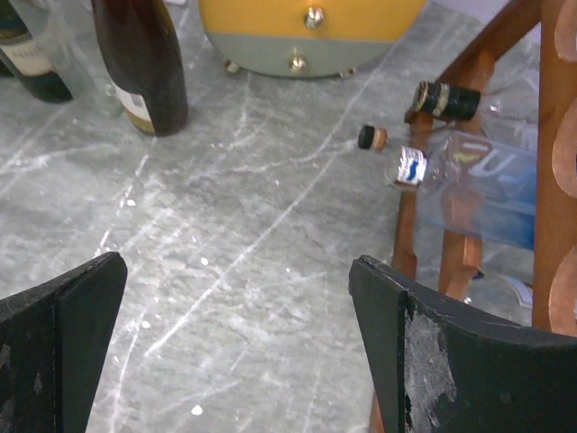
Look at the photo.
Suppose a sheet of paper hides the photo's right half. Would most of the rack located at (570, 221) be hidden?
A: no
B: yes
B
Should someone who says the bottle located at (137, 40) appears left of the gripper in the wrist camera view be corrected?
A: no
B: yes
A
